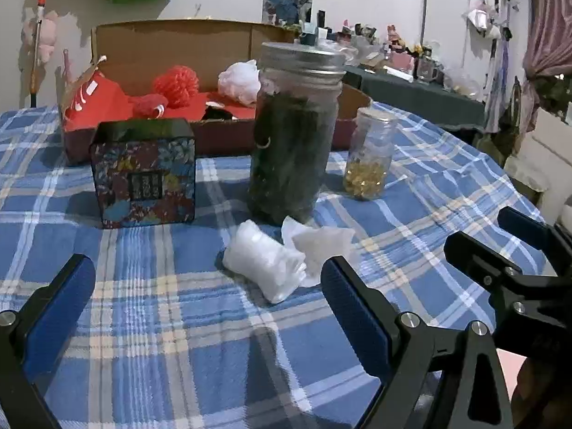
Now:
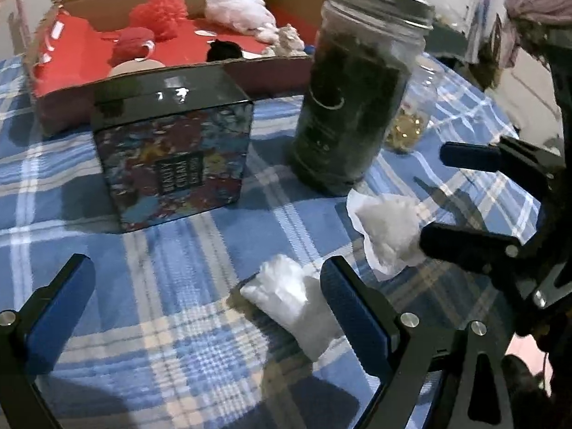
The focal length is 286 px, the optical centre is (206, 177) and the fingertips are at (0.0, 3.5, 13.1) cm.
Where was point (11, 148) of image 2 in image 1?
[41, 168]
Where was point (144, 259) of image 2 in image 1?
[111, 244]
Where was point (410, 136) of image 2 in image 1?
[369, 184]
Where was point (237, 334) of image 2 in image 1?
[161, 302]
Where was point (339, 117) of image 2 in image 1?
[274, 157]
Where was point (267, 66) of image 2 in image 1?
[243, 127]
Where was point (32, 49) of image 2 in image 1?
[67, 96]
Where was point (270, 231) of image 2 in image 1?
[211, 242]
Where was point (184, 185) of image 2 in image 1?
[148, 196]
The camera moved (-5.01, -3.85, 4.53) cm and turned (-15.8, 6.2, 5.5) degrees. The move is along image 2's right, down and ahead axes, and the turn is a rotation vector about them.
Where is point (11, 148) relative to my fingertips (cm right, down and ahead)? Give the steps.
Same point in image 1: (41, 168)
Lens distortion: too large to triangulate
Estimated depth ≈ 18.9 cm
Right of the camera ≈ -15.5 cm
Down from the camera ≈ -2.3 cm
From the fingertips = (right, down, depth) − fingertips = (-15.5, -2.3, 18.9) − (0.0, 3.5, 13.1) = (-15.5, -5.8, 5.8) cm
Is that point where the fingertips would close? no
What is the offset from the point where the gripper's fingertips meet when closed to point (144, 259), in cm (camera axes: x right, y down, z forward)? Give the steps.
Same point in image 1: (111, 244)
Lens distortion: small
Corrected for the turn = (111, 244) rotated by (15.8, -6.2, -5.5) degrees = (82, 175)
Shift in y = 175 − 259 = -84 px
Pixels from centre = 175 − 177 = -2 px
Depth = (focal length × move down − pixels from centre × move ahead) ÷ shift = (286 × (-3.85) − (-2) × 4.53) ÷ (-84) = (-1101.1 − (-9.06)) ÷ (-84) = -1092.04 ÷ (-84) = 13.0 cm
Right of the camera ≈ -2.9 cm
Down from the camera ≈ 3.9 cm
From the fingertips = (right, down, depth) − fingertips = (-2.9, 3.9, 13.0) − (0.0, 3.5, 13.1) = (-2.9, 0.4, -0.1) cm
Is that point where the fingertips would close? maybe
